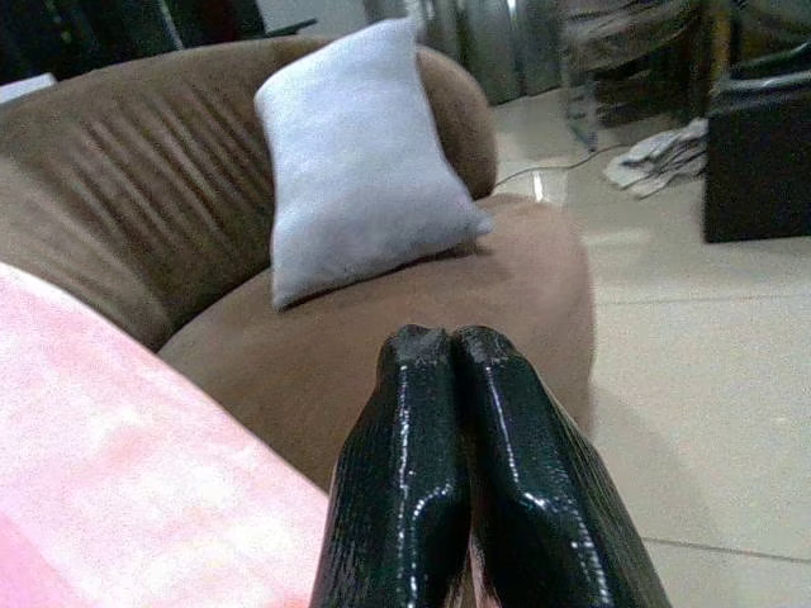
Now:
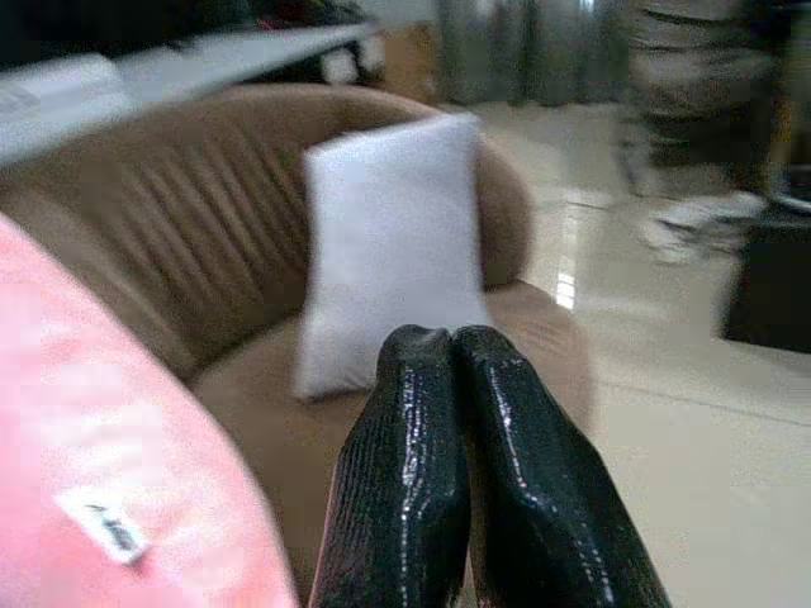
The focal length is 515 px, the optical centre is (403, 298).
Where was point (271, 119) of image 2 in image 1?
[214, 71]
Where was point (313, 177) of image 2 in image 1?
[261, 107]
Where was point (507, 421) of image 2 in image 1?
on the gripper
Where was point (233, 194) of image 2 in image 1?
[185, 142]
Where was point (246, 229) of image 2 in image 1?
[203, 175]
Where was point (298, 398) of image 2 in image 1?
[279, 313]
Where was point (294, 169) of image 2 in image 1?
[244, 114]
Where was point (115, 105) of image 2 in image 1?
hidden
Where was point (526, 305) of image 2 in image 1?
[501, 204]
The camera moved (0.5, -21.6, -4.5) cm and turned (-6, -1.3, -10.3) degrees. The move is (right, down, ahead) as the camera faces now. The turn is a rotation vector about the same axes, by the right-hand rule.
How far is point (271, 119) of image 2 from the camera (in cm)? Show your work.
In image 1: (214, 71)
Lens distortion: small
With the camera's turn undone = (214, 71) rotated by (6, 1.3, 10.3) degrees = (267, -26)
Shift in y = -26 - 119 = -145 px
Pixels from centre = -26 - 298 = -324 px
Depth = (focal length * move down - pixels from centre * move ahead) / shift = (515 * (-21.6) - (-324) * (-4.5)) / (-145) = (-11124 - 1458) / (-145) = -12582 / (-145) = 86.8 cm
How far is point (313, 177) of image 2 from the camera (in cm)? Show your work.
In image 1: (261, 107)
Lens distortion: small
With the camera's turn undone = (261, 107) rotated by (6, 1.3, 10.3) degrees = (310, 22)
Shift in y = 22 - 177 = -155 px
Pixels from centre = 22 - 298 = -276 px
Depth = (focal length * move down - pixels from centre * move ahead) / shift = (515 * (-21.6) - (-276) * (-4.5)) / (-155) = (-11124 - 1242) / (-155) = -12366 / (-155) = 79.8 cm
